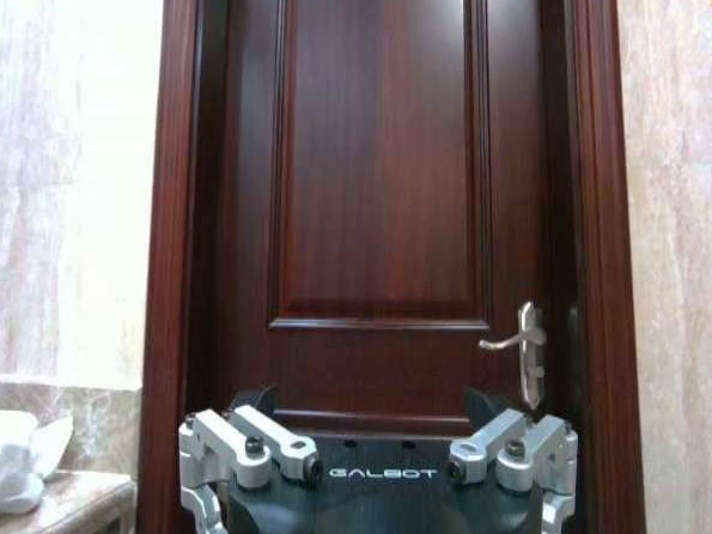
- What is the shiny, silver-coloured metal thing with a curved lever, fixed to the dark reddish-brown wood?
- It is a door handle.
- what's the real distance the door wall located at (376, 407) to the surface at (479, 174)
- 40.4 cm
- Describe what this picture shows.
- A robot's black gripper with silver metal fingers faces a closed dark reddish-brown wooden door set between pale stone-like walls.
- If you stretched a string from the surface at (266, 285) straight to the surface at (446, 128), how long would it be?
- 44.5 cm
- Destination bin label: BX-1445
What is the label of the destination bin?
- BX-1445
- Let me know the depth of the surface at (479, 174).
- 78.7 cm
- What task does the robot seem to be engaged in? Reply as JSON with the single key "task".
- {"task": "approaching a closed door, possibly to open it"}
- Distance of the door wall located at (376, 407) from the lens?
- 77.0 cm
